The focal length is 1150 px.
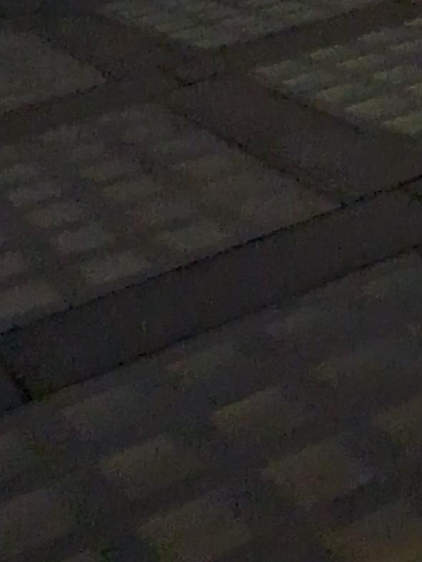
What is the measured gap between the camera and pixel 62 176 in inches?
163

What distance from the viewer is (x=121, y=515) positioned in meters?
2.35

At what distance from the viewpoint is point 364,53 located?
15.8 feet

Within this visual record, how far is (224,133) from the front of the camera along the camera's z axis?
13.9ft

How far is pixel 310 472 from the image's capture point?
2.36 m

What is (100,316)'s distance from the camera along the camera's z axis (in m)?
3.14

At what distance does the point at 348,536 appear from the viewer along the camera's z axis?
2.16 m

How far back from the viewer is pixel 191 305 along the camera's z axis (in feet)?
10.2
